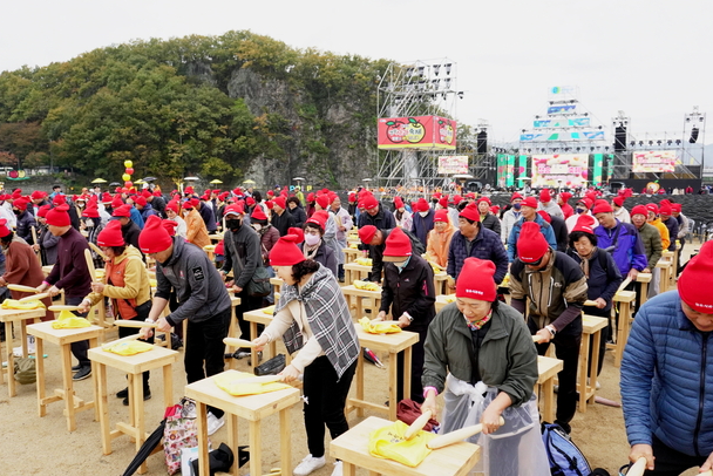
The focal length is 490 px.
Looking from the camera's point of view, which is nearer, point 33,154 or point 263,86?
point 33,154

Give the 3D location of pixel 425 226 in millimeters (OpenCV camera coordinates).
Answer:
(1321, -215, 9556)

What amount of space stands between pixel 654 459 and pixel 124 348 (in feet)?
12.3

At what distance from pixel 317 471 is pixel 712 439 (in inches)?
106

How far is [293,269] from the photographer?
11.3ft

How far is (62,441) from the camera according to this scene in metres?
4.46

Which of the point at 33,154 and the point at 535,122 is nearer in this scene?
the point at 33,154

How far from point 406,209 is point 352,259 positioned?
13.8ft

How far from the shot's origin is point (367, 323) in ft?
15.2

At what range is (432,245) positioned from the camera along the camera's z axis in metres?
7.76

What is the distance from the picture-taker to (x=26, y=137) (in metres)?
40.0

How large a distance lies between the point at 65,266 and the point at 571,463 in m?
5.43

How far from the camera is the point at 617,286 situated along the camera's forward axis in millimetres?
4939

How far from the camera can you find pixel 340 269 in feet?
36.2

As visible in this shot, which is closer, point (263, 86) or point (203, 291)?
point (203, 291)

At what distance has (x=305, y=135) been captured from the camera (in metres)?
47.9

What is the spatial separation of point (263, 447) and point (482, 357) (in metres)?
2.54

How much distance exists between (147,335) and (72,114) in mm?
43043

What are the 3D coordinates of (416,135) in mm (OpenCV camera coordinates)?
(3995, -6818, 32888)

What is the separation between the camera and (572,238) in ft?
16.2

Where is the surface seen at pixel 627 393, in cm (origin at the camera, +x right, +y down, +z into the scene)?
(132, 75, 242)

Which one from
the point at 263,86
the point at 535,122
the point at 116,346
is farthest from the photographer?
the point at 535,122

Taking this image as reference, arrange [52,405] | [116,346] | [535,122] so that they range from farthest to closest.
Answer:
[535,122]
[52,405]
[116,346]
